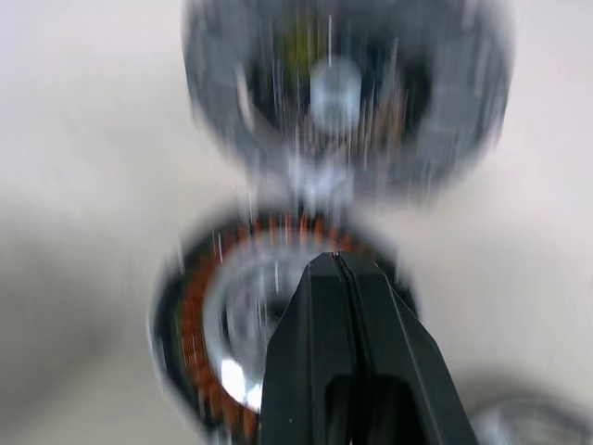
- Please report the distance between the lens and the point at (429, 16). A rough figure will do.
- 8 cm
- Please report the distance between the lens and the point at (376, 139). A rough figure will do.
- 12 cm
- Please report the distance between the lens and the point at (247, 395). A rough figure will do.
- 12 cm
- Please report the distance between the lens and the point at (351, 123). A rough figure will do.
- 12 cm
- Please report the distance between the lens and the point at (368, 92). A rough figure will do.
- 11 cm
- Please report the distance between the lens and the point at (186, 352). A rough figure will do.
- 12 cm
